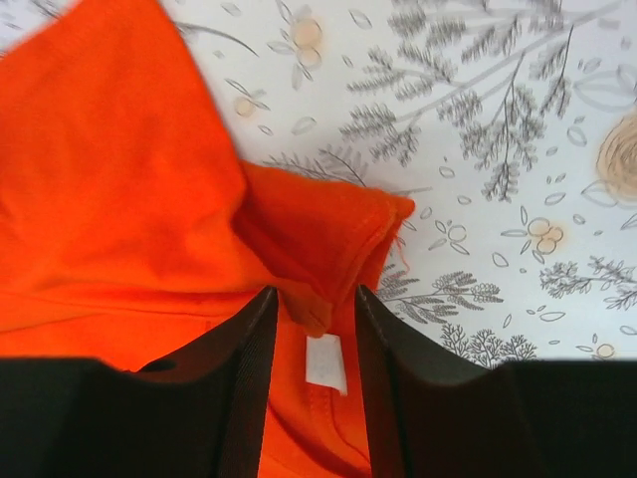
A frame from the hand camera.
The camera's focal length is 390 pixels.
What move, in millimetres along the camera axes (x right, y down, z forward), would bring the gripper's fingertips exactly to the white label? (4, 36, 35)
